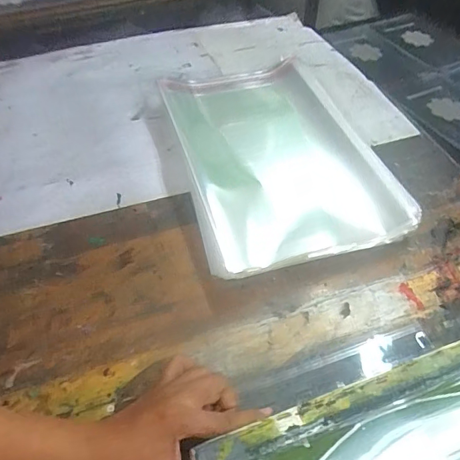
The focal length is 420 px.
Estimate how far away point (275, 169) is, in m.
0.610
